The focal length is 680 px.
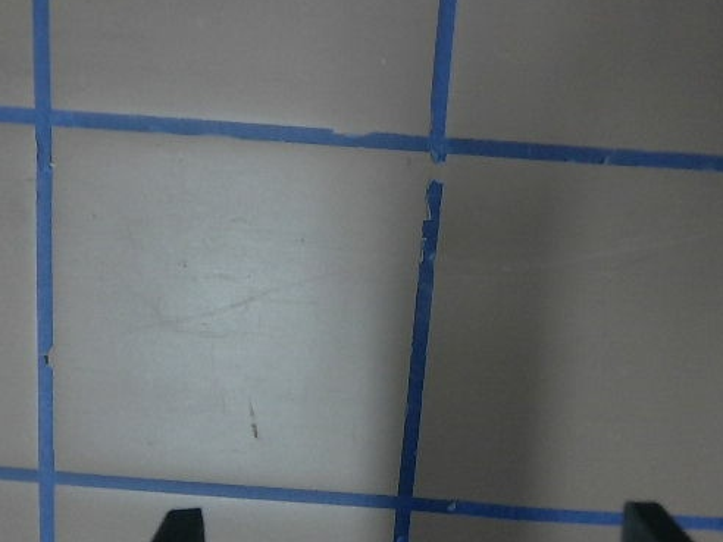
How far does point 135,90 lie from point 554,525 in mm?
389

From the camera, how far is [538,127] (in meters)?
0.410

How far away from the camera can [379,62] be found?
40.5 centimetres

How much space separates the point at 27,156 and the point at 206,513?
0.850 ft

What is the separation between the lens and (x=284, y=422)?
1.469ft

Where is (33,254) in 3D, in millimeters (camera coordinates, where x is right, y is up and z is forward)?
(-207, 10, 429)

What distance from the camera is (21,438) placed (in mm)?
452

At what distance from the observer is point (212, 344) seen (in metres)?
0.438

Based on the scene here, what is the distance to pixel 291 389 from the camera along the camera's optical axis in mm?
444

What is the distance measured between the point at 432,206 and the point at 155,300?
7.30 inches

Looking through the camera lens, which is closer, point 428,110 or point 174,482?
point 428,110

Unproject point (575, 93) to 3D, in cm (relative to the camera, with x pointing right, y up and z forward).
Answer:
(12.7, 10.6, 40.7)

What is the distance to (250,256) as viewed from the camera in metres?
0.427

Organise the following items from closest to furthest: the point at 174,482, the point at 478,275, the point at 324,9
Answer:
the point at 324,9 → the point at 478,275 → the point at 174,482

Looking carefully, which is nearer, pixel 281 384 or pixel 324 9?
pixel 324 9

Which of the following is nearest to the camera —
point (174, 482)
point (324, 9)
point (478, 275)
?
point (324, 9)

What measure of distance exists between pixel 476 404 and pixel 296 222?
0.166 m

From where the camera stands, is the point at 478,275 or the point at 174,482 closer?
the point at 478,275

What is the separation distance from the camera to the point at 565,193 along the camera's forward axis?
16.44 inches

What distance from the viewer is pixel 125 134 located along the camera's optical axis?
0.414 m

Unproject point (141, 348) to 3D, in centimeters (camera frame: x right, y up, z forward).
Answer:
(-14.2, -5.0, 44.0)

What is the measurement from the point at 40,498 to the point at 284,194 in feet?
0.878

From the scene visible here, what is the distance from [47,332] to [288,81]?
8.78 inches
